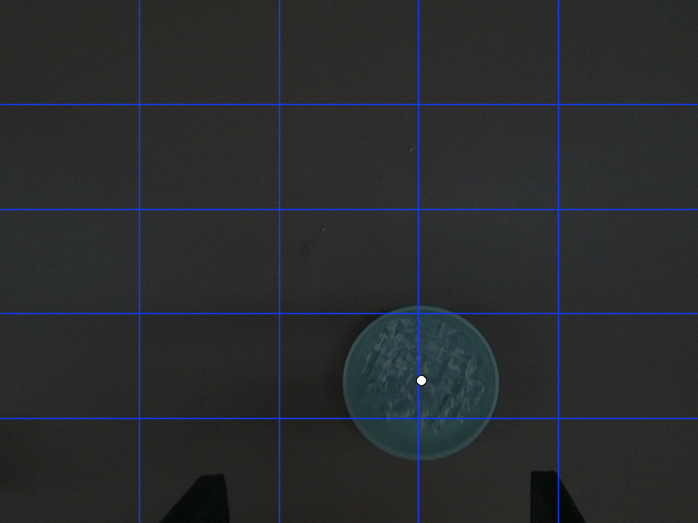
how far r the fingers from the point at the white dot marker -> about 309 millimetres
